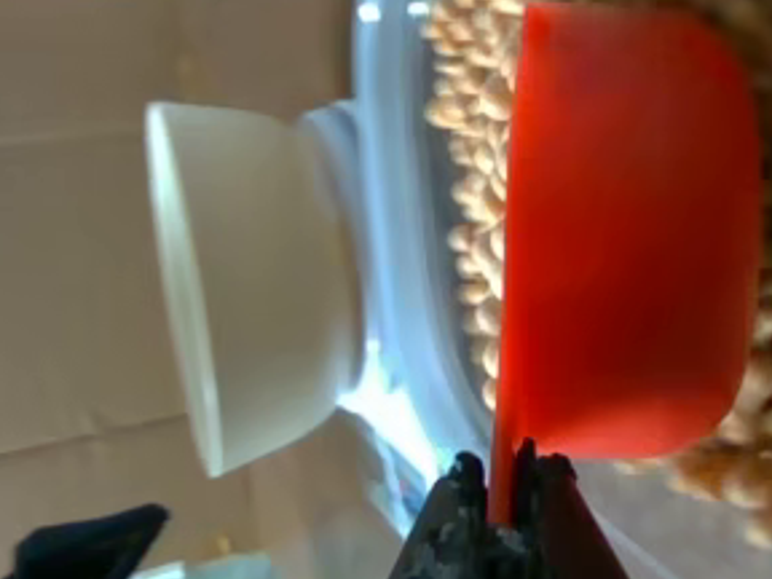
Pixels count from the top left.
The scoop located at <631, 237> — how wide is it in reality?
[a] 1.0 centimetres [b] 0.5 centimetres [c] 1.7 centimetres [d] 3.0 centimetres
d
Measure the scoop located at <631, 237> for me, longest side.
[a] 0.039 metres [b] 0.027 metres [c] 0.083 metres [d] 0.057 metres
d
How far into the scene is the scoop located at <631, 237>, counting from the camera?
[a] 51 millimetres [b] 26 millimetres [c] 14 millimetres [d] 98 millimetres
d
